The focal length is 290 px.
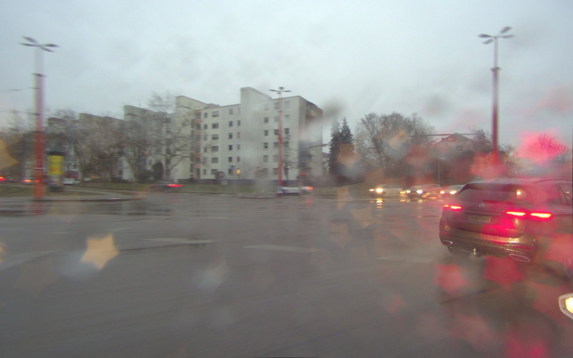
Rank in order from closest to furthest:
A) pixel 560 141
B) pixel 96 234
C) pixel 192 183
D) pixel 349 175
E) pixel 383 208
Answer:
pixel 96 234 < pixel 383 208 < pixel 560 141 < pixel 192 183 < pixel 349 175

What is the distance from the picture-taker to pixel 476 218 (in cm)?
454

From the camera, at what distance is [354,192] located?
143 ft

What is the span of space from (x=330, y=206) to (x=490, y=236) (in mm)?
11315

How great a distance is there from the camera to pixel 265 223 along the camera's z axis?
9.55 meters

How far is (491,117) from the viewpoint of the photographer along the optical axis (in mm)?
22938

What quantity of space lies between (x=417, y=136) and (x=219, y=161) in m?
44.6

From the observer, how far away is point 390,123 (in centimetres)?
5454

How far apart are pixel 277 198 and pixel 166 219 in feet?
83.9

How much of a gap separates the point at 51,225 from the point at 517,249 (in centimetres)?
1115

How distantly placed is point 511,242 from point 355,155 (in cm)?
5122

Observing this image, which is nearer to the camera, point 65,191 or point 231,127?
point 65,191

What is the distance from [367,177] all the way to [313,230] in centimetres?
4750

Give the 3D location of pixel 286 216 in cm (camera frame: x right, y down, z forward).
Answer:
(-11, 130, 1118)

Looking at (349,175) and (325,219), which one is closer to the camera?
(325,219)

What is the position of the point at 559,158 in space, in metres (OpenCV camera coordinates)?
(19.71, -1.58, 21.37)

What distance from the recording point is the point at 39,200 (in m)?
24.6

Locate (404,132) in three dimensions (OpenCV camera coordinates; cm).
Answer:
(1022, -412, 2600)

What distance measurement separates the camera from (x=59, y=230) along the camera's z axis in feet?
25.6

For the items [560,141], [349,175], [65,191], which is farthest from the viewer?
[349,175]

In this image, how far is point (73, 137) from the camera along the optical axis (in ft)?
191

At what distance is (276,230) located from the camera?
8.44m

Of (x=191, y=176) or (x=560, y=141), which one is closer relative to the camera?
(x=560, y=141)
